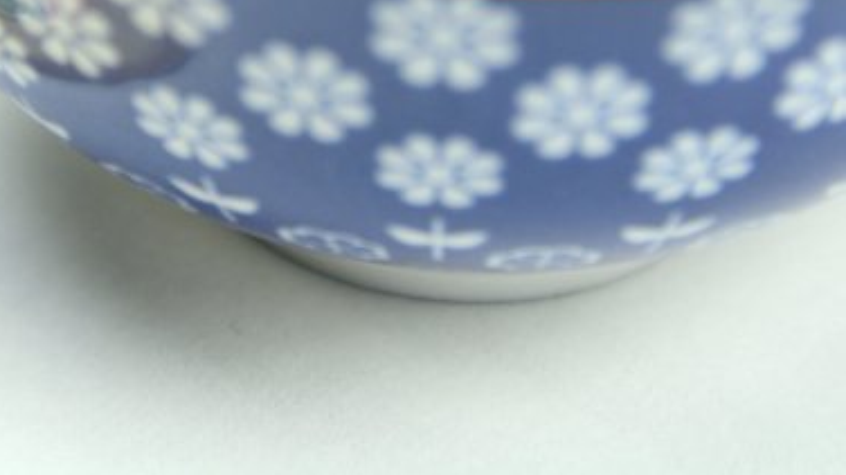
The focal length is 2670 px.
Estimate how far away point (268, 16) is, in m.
0.244
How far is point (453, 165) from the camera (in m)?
0.253
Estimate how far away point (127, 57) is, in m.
0.258
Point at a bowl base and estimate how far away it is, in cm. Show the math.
Location: (462, 280)
Opposite edges: (268, 244), (655, 262)
Apparent size = √((655 − 268)² + (262 − 244)²) = 387 px
Real size ≈ 4.4 cm
Distance = focal length × real size ÷ apparent size = 2670 × 4.4 ÷ 387 = 30.4 cm
